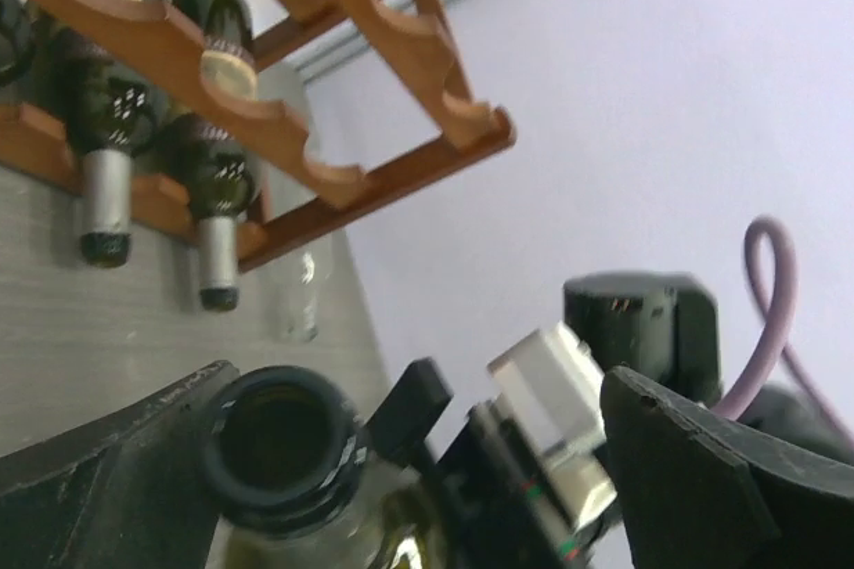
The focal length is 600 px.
If you faced the camera, which of your ears, left or right, would be nearer to the wine rack at (x=139, y=29)?
right
If every pixel's y were replaced by height minus y, which side would the wine rack at (x=139, y=29) land on, left or right?
left
